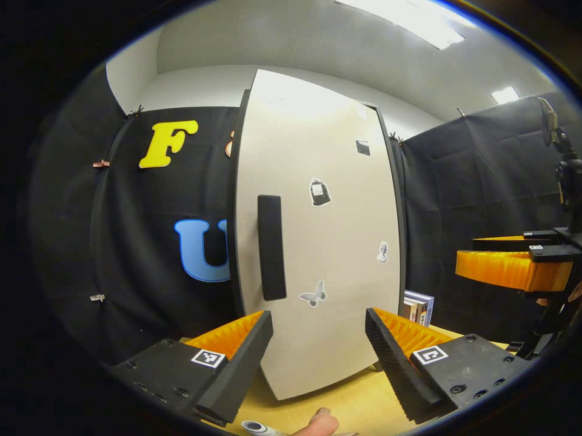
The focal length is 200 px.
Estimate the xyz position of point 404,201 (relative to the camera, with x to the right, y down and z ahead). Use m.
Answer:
(0.863, -0.144, 1.295)

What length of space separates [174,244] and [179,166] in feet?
1.312

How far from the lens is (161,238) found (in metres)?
0.721

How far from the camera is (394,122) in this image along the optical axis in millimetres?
1364

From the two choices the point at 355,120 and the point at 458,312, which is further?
the point at 458,312

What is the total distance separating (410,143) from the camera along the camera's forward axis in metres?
1.236

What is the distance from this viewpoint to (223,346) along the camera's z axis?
83 mm

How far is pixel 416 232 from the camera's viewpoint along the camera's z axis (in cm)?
117.6

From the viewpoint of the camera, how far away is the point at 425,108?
1.507 meters

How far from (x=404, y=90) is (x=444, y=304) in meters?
2.230

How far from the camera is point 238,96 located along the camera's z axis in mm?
958

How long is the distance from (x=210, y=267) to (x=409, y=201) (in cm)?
137.7

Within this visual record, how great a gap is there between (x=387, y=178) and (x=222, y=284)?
2.526 ft

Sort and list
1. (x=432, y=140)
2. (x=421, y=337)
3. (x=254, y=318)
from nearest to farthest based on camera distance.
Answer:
(x=421, y=337)
(x=254, y=318)
(x=432, y=140)

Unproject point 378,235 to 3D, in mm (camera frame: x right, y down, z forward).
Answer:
(181, 42, 372)

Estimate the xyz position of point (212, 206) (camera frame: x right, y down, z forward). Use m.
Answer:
(-0.345, -0.056, 0.801)

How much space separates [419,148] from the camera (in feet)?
3.791

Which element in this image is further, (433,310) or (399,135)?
(399,135)

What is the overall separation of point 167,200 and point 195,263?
1.130 ft

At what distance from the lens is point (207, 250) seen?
769mm

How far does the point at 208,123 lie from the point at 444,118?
259.7cm

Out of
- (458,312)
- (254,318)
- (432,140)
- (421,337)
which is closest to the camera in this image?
(421,337)

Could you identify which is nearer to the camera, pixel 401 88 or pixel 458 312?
pixel 458 312
